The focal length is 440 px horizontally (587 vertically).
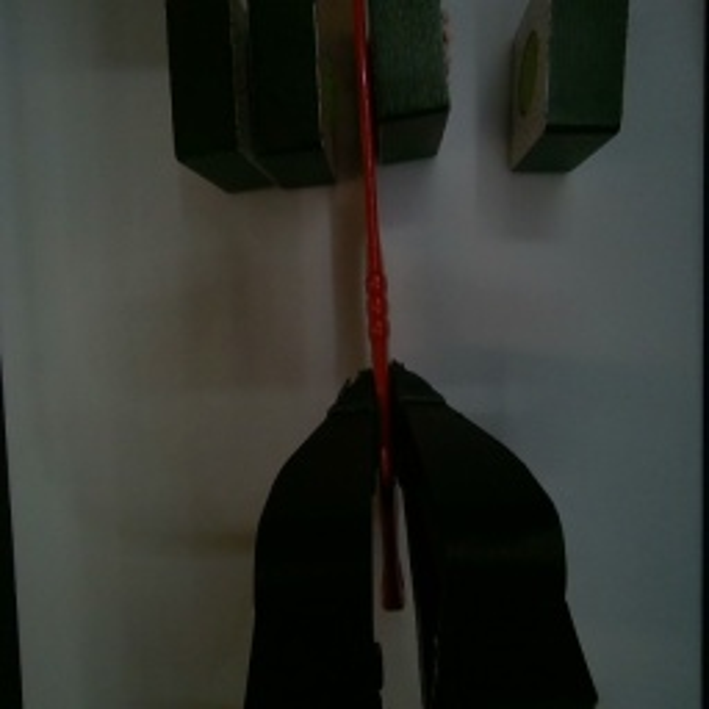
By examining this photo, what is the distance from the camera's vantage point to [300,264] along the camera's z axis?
16.6 cm

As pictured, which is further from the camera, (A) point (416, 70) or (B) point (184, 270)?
(B) point (184, 270)

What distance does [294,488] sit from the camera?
0.272 feet

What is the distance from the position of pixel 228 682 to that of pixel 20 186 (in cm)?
17.1

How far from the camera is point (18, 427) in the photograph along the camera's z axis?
175 mm

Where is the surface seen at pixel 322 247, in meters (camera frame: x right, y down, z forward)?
(-0.012, -0.030, 0.165)

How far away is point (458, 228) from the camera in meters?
0.161

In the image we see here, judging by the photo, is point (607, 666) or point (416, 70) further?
point (607, 666)

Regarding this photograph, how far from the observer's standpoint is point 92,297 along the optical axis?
0.565 feet

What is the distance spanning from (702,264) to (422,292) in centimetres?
10.0

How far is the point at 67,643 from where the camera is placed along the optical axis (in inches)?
6.87

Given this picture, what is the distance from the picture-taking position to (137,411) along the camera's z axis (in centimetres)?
17.2

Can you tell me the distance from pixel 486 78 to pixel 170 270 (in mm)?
131

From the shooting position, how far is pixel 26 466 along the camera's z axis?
0.175 m

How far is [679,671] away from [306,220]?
18.6 centimetres

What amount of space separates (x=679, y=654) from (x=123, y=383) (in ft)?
0.736

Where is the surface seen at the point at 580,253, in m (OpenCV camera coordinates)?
(0.083, -0.028, 0.158)

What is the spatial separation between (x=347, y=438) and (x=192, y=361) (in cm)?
9.2

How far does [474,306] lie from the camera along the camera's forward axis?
0.527ft

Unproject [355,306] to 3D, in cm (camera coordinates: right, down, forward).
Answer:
(0.1, -1.4, 16.4)
